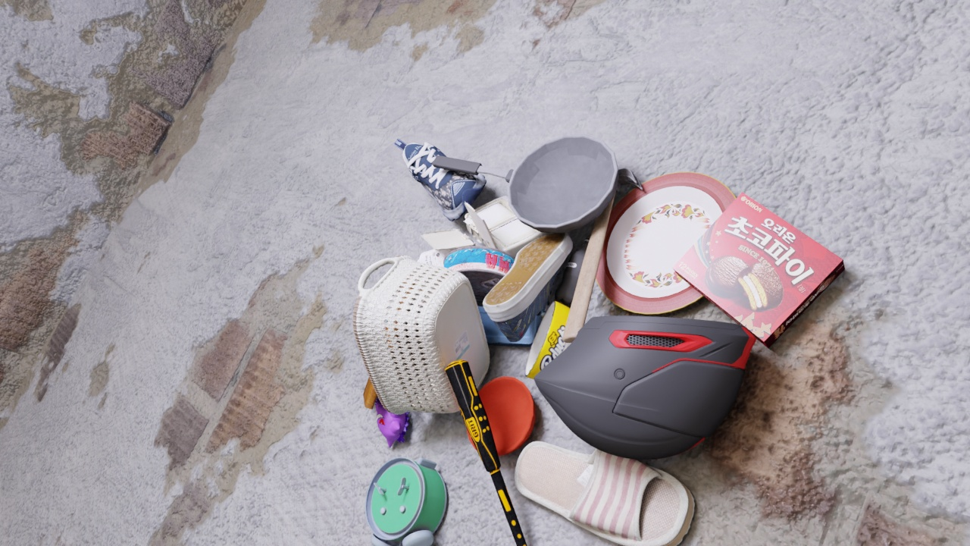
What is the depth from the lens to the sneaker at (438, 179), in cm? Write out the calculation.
Edge pixels: (395, 140), (472, 202)
Physical size across the view ≈ 18.4 cm
Apparent size = √((472 − 395)² + (202 − 140)²) = 99 px
Focal length ≈ 700 px
Depth = focal length × physical size / apparent size = 700 × 18.4 / 99 = 130.1 cm
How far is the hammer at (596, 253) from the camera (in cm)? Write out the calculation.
Edge pixels: (633, 172), (562, 335)
Physical size across the view ≈ 26.0 cm
Apparent size = √((633 − 562)² + (335 − 172)²) = 178 px
Depth = focal length × physical size / apparent size = 700 × 26.0 / 178 = 102.2 cm
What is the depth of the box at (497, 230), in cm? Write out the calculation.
Edge pixels: (422, 237), (542, 233)
Physical size across the view ≈ 20.1 cm
Apparent size = √((542 − 422)² + (237 − 233)²) = 120 px
Depth = focal length × physical size / apparent size = 700 × 20.1 / 120 = 117.3 cm
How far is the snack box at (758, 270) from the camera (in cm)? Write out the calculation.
Edge pixels: (710, 226), (807, 305)
Physical size across the view ≈ 15.9 cm
Apparent size = √((807 − 710)² + (305 − 226)²) = 125 px
Depth = focal length × physical size / apparent size = 700 × 15.9 / 125 = 89.0 cm
